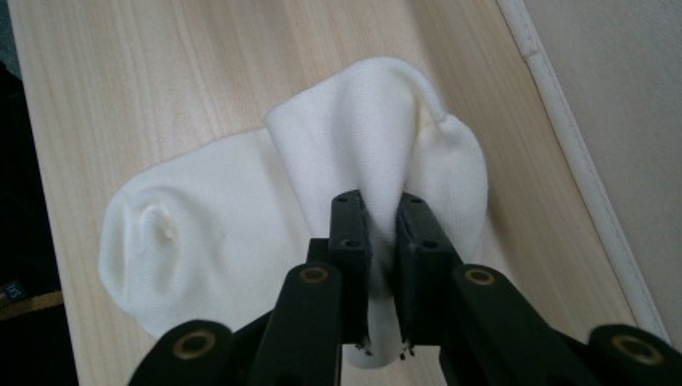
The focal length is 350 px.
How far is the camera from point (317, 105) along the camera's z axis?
4.17 inches

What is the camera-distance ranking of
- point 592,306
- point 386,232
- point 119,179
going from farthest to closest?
point 119,179
point 592,306
point 386,232

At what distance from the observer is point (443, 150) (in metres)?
0.10

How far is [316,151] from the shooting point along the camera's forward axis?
0.361 feet

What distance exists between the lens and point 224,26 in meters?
0.17

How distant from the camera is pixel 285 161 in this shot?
0.12 metres

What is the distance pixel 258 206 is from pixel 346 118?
0.235 feet

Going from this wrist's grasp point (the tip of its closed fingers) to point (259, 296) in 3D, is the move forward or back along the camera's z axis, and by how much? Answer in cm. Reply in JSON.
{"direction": "forward", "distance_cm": 3.4}

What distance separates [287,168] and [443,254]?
6.6cm

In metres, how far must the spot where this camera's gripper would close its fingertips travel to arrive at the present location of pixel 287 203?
0.05

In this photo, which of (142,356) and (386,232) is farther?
(142,356)

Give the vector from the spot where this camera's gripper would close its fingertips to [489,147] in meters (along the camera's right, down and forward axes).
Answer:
(0.055, -0.026, 0.037)

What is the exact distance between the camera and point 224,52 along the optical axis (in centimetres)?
16.5

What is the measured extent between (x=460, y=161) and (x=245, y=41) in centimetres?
12.3

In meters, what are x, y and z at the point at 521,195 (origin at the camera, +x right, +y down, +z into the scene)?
(0.076, 0.001, 0.145)

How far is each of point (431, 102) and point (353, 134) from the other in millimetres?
23

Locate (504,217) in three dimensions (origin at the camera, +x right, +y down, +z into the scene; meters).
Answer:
(0.068, 0.010, 0.144)

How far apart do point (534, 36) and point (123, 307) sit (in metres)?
0.20

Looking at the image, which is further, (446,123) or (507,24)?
(507,24)

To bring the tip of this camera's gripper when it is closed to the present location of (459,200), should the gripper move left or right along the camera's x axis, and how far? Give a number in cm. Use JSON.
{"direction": "right", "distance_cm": 2.3}

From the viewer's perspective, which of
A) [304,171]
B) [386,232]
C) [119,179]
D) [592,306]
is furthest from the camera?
[119,179]

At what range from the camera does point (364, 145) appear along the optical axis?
94 mm

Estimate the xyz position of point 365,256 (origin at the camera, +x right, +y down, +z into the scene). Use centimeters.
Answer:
(0.5, 1.3, 7.3)

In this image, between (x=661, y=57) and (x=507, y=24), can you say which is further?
(x=507, y=24)

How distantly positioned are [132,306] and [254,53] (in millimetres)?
120

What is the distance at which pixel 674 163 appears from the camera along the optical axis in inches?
4.08

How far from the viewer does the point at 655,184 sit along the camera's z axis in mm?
112
